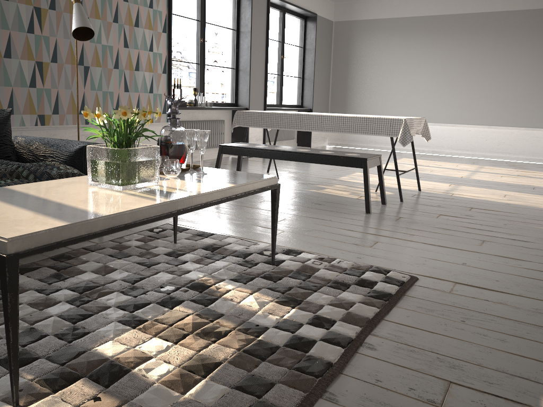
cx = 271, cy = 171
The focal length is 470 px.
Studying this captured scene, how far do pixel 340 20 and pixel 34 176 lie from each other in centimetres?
831

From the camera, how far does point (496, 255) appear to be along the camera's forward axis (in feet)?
9.51

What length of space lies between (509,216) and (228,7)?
5.29 m

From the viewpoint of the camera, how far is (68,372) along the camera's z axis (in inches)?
58.4

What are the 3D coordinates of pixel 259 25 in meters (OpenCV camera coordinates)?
(-0.19, -2.33, 7.48)

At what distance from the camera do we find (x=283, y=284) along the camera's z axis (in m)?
2.26

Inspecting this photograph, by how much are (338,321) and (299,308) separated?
7.2 inches

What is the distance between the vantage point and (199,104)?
6615 millimetres

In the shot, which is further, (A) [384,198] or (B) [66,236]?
(A) [384,198]

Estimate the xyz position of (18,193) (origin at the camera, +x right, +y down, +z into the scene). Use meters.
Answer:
(-0.97, 0.09, 1.80)

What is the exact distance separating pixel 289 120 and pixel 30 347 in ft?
11.8

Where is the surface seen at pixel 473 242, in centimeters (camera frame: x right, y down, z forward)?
(136, 48, 315)

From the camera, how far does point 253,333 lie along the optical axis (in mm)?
1768

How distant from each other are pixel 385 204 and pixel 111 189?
289 cm

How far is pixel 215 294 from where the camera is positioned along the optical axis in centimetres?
211

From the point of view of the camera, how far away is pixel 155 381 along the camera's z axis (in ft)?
4.79

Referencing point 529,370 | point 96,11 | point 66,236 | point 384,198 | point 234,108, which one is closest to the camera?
point 66,236

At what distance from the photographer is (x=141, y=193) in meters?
1.89

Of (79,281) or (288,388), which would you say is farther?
(79,281)

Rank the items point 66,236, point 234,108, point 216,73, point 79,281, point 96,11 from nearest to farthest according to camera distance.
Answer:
point 66,236, point 79,281, point 96,11, point 234,108, point 216,73

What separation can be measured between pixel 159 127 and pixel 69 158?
9.42 feet

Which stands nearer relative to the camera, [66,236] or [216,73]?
[66,236]

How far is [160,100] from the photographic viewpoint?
5.76 metres
